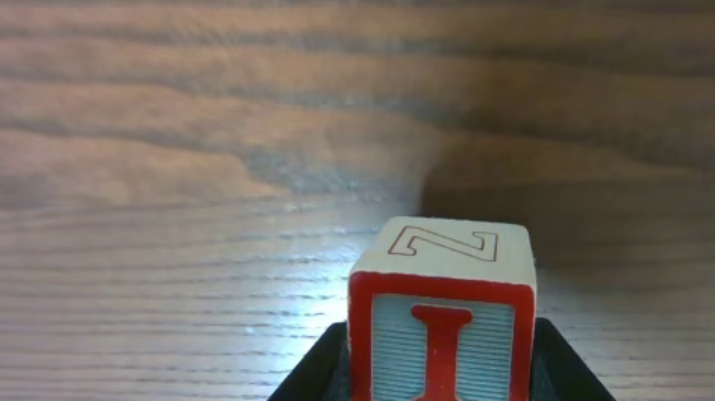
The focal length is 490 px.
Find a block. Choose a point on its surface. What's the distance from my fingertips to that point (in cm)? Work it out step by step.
Where the fingertips would meet: pixel (429, 361), depth ≈ 9.5 cm
Block: pixel (443, 276), depth ≈ 7.8 cm
Ahead = object depth − fingertip depth = 7.8 − 9.5 = -1.7 cm
Right of the fingertips ≈ 0.2 cm
Down from the fingertips ≈ -2.0 cm
Distance = √(ahead² + right² + down²) = √((-1.7)² + 0.2² + (-2.0)²) = 2.6 cm
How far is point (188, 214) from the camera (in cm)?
12.9
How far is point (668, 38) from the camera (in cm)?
10.8
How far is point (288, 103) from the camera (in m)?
0.122
